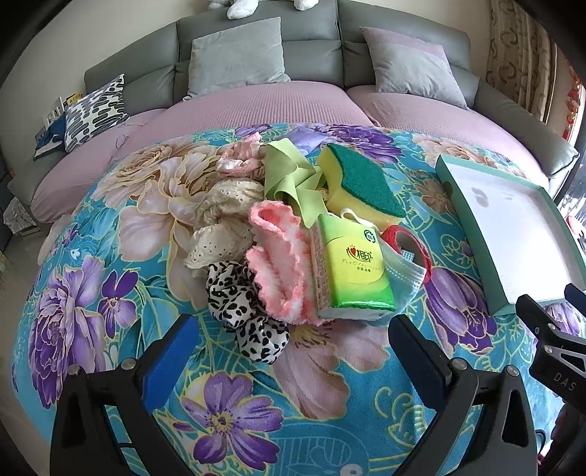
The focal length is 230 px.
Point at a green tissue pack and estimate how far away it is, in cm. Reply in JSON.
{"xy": [351, 268], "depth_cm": 12.2}
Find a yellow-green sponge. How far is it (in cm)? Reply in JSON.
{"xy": [359, 186], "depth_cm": 17.5}
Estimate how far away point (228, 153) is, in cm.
23.7
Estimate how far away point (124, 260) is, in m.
0.199
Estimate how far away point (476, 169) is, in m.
0.245
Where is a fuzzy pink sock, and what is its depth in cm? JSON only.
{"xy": [282, 257], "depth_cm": 13.0}
